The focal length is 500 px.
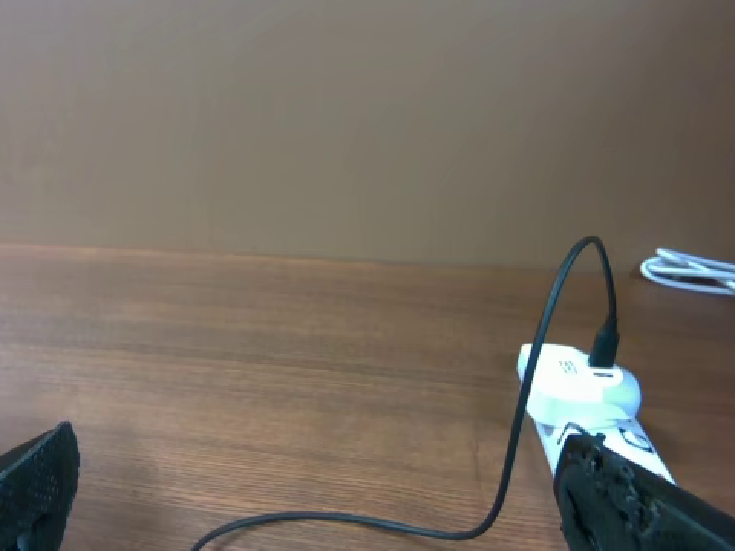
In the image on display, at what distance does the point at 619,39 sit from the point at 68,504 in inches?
24.38

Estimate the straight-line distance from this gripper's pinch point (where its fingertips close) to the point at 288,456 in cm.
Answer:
26.2

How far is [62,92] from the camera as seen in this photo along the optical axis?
562mm

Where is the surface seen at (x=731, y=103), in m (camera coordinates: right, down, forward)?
(0.384, -0.183, 0.563)

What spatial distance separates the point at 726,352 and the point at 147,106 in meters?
0.658

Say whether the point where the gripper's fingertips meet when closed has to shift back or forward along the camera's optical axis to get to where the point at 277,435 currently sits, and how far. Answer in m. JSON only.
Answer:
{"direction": "forward", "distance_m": 0.260}

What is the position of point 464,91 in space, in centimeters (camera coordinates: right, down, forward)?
(10.6, -20.4, 55.9)

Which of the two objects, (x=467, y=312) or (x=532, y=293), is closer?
(x=467, y=312)

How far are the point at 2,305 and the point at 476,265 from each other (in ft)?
1.806

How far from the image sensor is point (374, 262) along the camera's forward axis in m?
0.638

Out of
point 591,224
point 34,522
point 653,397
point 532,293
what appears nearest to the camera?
point 34,522

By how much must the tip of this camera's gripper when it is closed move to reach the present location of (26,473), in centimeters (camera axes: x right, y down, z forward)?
(-4.4, -0.3, -2.1)

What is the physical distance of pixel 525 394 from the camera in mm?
351

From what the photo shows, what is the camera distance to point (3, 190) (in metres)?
0.615

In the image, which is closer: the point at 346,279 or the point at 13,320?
the point at 13,320

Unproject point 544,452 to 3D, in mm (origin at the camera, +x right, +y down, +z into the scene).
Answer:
(122, 123, 359)

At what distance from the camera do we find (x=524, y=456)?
0.353m

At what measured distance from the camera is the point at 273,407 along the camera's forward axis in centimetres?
37.9

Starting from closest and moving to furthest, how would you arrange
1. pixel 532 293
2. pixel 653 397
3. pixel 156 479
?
pixel 156 479 < pixel 653 397 < pixel 532 293

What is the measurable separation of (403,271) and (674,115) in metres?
0.337

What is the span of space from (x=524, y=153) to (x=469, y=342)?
24.4cm

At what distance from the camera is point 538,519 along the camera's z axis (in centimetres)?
30.7

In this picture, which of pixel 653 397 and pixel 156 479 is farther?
pixel 653 397

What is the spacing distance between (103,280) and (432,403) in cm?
40.7

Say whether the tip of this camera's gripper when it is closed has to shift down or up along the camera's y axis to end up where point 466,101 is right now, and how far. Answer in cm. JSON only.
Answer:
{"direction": "up", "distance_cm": 22.8}

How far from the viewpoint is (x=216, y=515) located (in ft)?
0.951

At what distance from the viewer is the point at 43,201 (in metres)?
0.620
